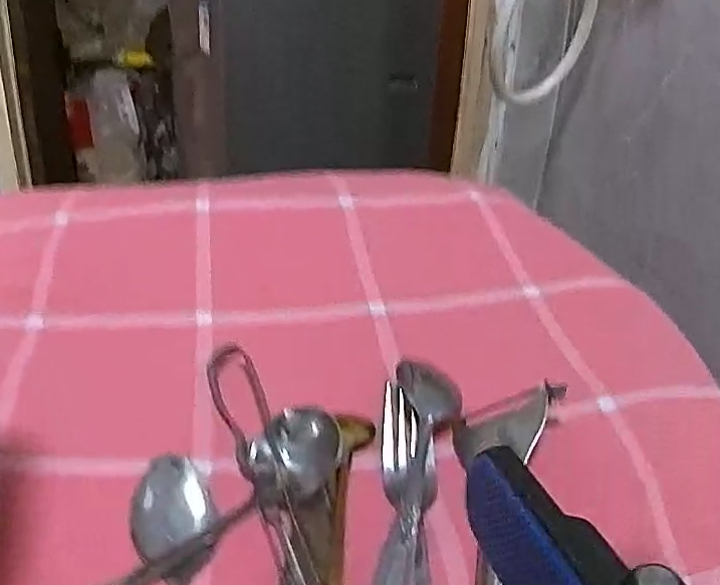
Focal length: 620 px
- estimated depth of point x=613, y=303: 0.387 meters.
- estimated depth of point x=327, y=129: 1.252 meters.
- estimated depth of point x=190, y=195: 0.437 meters.
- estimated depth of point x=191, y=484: 0.240 meters.
